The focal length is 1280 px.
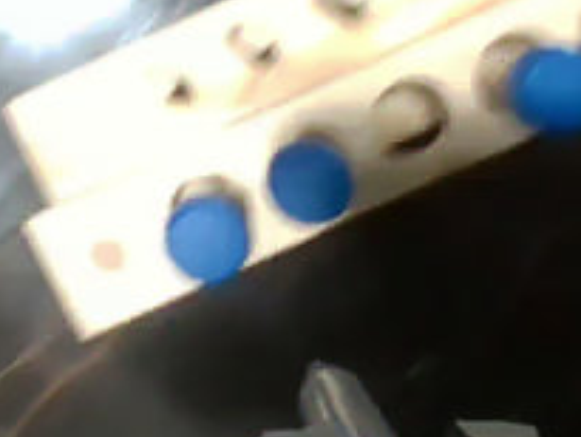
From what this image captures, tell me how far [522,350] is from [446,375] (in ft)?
0.086

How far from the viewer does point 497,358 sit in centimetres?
43.0

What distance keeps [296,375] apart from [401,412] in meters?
0.037

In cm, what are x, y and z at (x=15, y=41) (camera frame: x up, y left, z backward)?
(5.6, 8.7, -39.8)

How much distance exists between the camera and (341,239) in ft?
1.375

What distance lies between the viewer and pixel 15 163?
0.403 m

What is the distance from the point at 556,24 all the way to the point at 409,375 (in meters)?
0.142

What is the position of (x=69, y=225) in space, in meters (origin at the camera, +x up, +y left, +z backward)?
(-0.002, 0.057, -0.326)

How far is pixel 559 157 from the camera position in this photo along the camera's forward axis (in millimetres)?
423

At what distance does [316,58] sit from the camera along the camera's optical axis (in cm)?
39.7

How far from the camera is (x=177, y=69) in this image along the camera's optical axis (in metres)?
0.393

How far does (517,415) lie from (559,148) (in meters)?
0.089

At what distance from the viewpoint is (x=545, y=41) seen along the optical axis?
330 millimetres

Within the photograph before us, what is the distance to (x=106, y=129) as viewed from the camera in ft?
1.302

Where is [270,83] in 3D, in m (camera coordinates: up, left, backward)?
(0.042, 0.006, -0.397)

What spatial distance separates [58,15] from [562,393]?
205mm

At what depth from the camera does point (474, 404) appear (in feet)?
1.415
